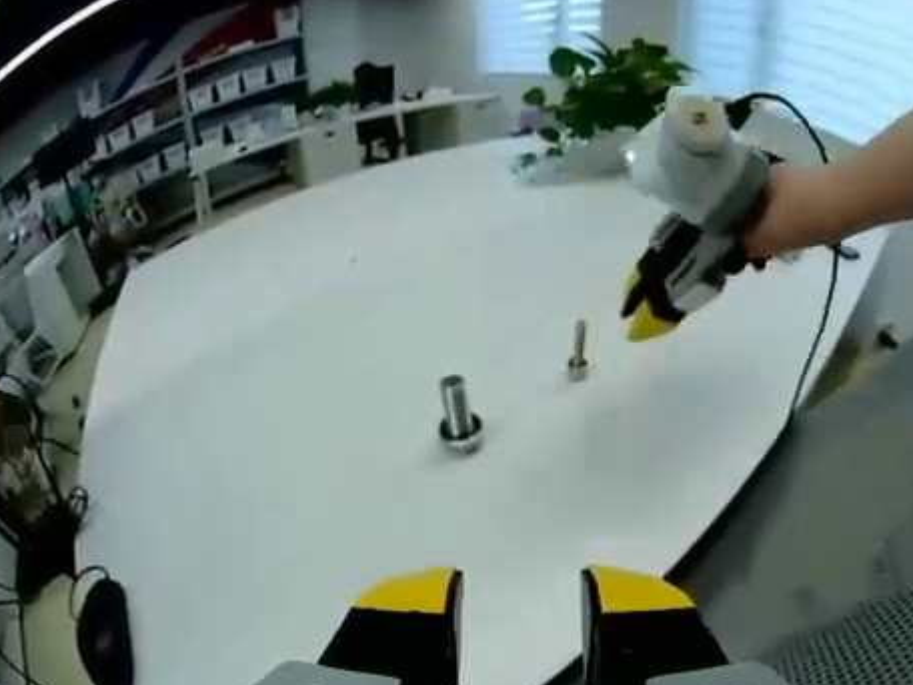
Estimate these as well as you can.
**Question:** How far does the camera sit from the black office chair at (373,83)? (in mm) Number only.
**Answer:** 2877

